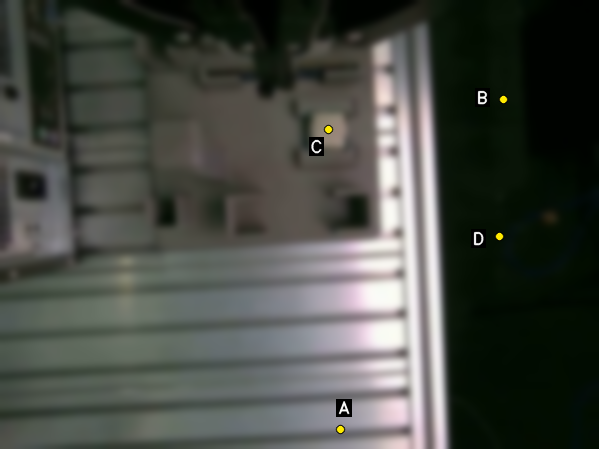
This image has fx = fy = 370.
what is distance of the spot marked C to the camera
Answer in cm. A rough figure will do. 34
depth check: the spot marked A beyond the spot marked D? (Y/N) N.
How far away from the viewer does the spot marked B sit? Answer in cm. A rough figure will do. 123
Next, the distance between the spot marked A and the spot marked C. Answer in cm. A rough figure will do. 30
